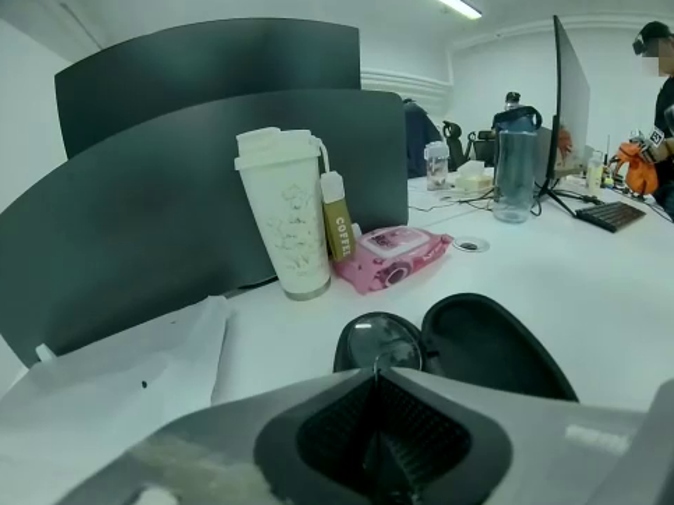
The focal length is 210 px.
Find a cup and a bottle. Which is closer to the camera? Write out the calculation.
Cup: at (275, 163), depth ≈ 16.9 cm
Bottle: at (437, 154), depth ≈ 67.9 cm
Depths: 16.9 < 67.9
Answer: cup
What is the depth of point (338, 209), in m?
0.224
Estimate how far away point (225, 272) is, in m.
0.257
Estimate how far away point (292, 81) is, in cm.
31.7
